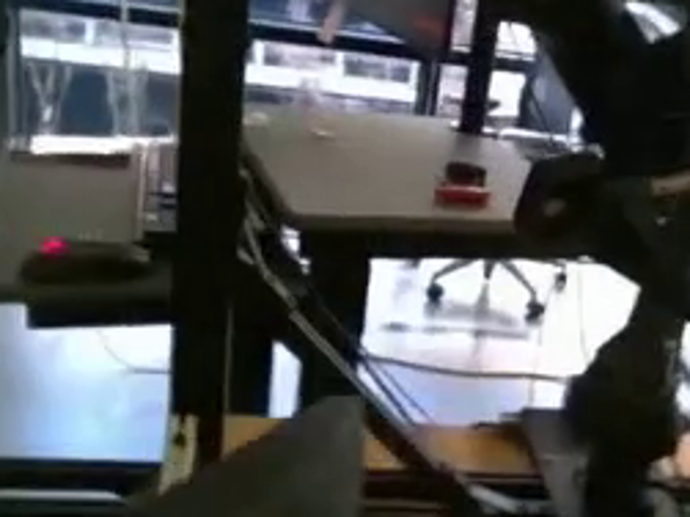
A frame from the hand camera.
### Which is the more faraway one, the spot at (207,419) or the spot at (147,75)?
spot at (147,75)

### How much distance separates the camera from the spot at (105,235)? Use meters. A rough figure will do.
1.18

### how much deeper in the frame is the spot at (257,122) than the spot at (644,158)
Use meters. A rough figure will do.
1.01

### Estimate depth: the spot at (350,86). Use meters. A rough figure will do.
3.53

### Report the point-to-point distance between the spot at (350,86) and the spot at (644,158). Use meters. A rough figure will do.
3.13

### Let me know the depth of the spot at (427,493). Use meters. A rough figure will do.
0.79

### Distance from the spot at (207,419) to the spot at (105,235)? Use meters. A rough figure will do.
0.52

